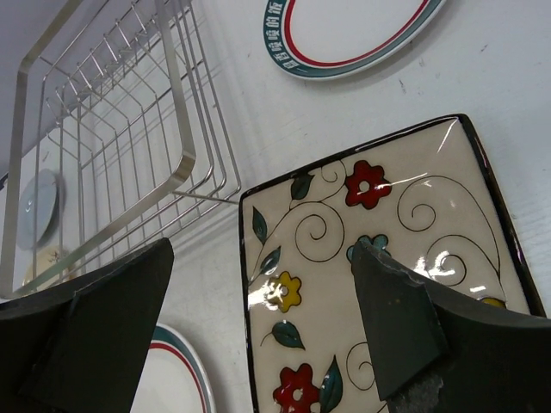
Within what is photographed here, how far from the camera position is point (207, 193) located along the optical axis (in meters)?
0.391

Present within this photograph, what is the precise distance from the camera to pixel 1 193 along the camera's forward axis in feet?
2.519

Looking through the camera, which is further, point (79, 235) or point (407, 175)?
point (79, 235)

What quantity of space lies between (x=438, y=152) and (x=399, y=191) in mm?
39

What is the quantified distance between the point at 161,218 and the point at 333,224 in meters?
0.238

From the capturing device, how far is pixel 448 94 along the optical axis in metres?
0.266

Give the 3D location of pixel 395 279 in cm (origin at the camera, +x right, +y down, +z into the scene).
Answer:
(3.6, 2.0, 10.1)

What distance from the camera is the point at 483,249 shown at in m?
0.217

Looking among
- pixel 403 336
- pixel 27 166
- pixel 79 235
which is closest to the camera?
pixel 403 336

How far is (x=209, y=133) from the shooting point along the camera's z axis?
0.419 meters

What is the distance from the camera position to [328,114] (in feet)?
1.070

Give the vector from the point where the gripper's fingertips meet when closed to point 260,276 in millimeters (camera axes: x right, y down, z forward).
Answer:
(-8, 43, 158)

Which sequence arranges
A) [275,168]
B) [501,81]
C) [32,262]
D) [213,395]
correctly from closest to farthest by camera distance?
[501,81], [213,395], [275,168], [32,262]

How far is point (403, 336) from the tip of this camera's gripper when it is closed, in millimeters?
72

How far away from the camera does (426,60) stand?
28.4cm

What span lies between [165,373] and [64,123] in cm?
55.8

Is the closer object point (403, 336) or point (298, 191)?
point (403, 336)

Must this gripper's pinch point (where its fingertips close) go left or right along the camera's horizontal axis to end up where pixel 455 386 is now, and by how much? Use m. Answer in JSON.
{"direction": "right", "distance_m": 0.044}

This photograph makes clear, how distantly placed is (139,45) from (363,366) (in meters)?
0.569

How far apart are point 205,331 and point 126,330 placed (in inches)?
10.12

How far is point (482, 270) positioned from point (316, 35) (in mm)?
279

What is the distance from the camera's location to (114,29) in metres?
0.535

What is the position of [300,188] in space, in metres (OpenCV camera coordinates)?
(0.023, -0.020, 0.305)

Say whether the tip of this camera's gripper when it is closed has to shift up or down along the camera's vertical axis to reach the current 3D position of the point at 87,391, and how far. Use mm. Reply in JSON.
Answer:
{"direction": "down", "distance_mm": 28}

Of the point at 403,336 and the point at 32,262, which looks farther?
the point at 32,262

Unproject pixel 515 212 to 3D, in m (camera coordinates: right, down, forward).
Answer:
(0.160, 0.001, 0.223)

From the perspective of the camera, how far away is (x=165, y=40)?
316mm
